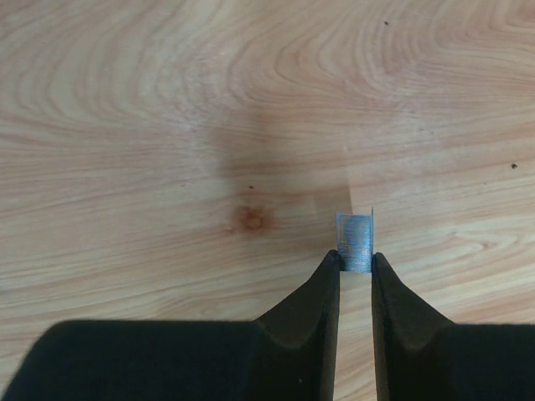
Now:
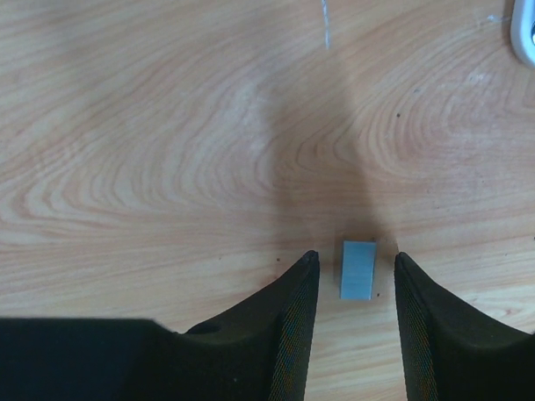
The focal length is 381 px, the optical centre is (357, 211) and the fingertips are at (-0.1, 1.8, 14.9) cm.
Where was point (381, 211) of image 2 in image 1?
[366, 131]
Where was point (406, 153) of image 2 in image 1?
[393, 67]
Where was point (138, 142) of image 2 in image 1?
[83, 33]
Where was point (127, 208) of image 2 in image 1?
[67, 119]
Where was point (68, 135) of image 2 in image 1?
out of view
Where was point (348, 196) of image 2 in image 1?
[331, 114]
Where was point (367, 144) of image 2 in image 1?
[353, 54]
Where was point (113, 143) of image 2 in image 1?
[49, 32]
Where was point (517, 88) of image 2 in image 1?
[502, 2]
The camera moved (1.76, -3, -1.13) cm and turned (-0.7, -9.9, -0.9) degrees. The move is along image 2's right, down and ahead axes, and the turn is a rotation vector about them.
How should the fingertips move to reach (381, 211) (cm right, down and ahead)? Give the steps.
Same point in image 1: (366, 131)
Lens distortion: small
With the camera's turn undone = (366, 131) rotated by (0.7, 9.9, 0.9) degrees = (434, 125)
Parallax in y = 125 − 211 = -86 px
Pixels from centre = 125 − 211 = -86 px
Depth = (focal length × move down − pixels from centre × move ahead) / parallax = (381 × (-3) − (-86) × (-1.13)) / (-86) = (-1143 − 97.18) / (-86) = -1240.18 / (-86) = 14.4 cm
Right of the camera = (x − centre x) × depth / focal length = (381 − 357) × 14.4 / 381 = 0.9 cm
Down from the camera = (y − centre y) × depth / focal length = (211 − 211) × 14.4 / 381 = 0.0 cm
From the fingertips = (right, down, depth) − fingertips = (0.9, 0.0, 14.4) − (-0.1, 1.8, 14.9) = (1.0, -1.8, -0.5) cm
Between the fingers? maybe
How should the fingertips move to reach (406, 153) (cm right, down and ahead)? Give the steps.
Same point in image 1: (393, 67)
Lens distortion: small
With the camera's turn undone = (393, 67) rotated by (0.7, 9.9, 0.9) degrees = (464, 58)
Parallax in y = 58 − 153 = -95 px
Pixels from centre = 58 − 211 = -153 px
Depth = (focal length × move down − pixels from centre × move ahead) / parallax = (381 × (-3) − (-153) × (-1.13)) / (-95) = (-1143 − 172.89) / (-95) = -1315.89 / (-95) = 13.9 cm
Right of the camera = (x − centre x) × depth / focal length = (406 − 357) × 13.9 / 381 = 1.8 cm
Down from the camera = (y − centre y) × depth / focal length = (153 − 211) × 13.9 / 381 = -2.1 cm
From the fingertips = (right, down, depth) − fingertips = (1.8, -2.1, 13.9) − (-0.1, 1.8, 14.9) = (1.9, -3.9, -1.0) cm
Between the fingers? no
